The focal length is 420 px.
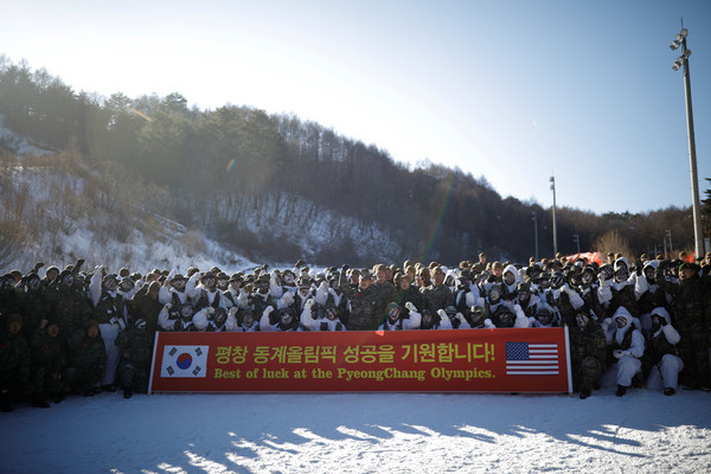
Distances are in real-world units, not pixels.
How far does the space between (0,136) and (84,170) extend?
1520cm

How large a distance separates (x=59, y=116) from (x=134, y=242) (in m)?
27.0

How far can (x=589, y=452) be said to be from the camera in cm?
450

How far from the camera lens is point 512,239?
77.5 metres

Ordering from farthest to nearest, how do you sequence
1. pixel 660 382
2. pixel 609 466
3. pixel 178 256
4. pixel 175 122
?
pixel 175 122 → pixel 178 256 → pixel 660 382 → pixel 609 466

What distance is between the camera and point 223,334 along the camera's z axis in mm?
7297

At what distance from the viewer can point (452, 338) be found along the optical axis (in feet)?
22.1

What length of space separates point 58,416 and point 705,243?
18.0 meters

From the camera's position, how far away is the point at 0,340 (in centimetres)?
630

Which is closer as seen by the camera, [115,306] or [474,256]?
[115,306]

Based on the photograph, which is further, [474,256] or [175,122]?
[474,256]

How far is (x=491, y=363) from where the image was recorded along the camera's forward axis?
6543 mm

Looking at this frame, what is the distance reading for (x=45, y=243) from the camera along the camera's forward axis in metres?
21.2

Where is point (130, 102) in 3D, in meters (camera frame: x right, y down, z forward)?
(-26.18, -15.68, 49.06)

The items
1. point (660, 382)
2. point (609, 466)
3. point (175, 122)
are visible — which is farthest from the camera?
point (175, 122)

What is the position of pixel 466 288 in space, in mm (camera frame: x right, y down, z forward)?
(2070, 963, 7863)

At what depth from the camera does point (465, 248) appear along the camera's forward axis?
219ft

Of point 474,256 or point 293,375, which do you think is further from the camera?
point 474,256

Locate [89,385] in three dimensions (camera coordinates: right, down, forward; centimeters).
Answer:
(-452, 253, 715)

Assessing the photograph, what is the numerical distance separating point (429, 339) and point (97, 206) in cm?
2796

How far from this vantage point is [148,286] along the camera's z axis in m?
8.25

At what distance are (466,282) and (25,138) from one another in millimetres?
48249

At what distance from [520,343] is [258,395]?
429 cm
